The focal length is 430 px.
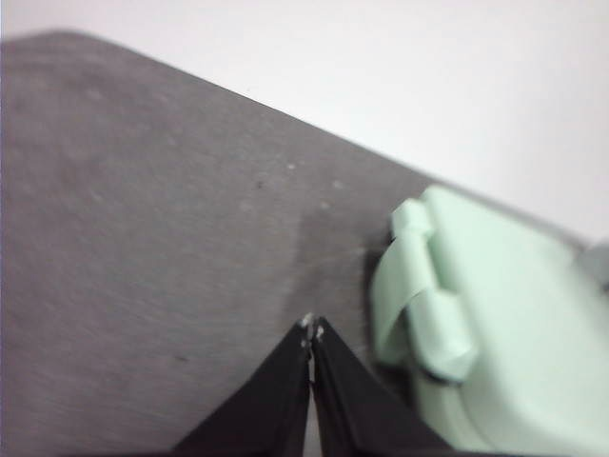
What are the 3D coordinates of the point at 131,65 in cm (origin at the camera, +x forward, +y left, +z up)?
(60.4, 25.0, 22.8)

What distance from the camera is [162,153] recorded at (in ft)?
1.42

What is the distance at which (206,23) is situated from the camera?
2.094 ft

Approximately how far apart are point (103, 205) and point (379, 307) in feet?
0.74

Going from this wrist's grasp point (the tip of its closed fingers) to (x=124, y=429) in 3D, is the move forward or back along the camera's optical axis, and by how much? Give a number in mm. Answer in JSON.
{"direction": "forward", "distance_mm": 84}

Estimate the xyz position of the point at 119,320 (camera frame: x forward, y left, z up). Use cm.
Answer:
(25.4, 11.3, -5.4)

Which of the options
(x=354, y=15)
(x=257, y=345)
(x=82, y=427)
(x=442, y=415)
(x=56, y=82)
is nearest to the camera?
(x=82, y=427)

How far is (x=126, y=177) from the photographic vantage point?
37.5 centimetres

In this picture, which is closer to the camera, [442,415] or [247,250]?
[442,415]

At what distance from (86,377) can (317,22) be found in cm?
57.1

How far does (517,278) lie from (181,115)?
1.362ft

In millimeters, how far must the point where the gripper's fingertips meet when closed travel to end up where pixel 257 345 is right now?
169

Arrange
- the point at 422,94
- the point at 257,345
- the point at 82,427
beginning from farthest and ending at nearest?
the point at 422,94, the point at 257,345, the point at 82,427

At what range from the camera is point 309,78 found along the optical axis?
67.3 cm

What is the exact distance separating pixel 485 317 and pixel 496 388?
0.158ft

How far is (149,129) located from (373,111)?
367mm

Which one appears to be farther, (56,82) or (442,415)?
(56,82)

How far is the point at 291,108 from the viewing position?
696 millimetres

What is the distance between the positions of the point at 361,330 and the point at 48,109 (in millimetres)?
357

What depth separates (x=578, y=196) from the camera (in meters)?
0.75

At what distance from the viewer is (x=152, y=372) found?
0.24 m

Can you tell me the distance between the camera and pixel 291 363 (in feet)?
0.30

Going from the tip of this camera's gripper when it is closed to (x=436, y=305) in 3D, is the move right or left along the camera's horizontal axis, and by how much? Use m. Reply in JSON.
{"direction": "right", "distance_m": 0.073}

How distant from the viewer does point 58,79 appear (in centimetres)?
47.5

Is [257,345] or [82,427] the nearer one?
[82,427]

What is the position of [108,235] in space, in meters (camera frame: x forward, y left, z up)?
(0.308, 0.144, -0.005)

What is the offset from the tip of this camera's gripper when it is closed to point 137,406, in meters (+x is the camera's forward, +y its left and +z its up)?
(0.095, 0.088, -0.059)
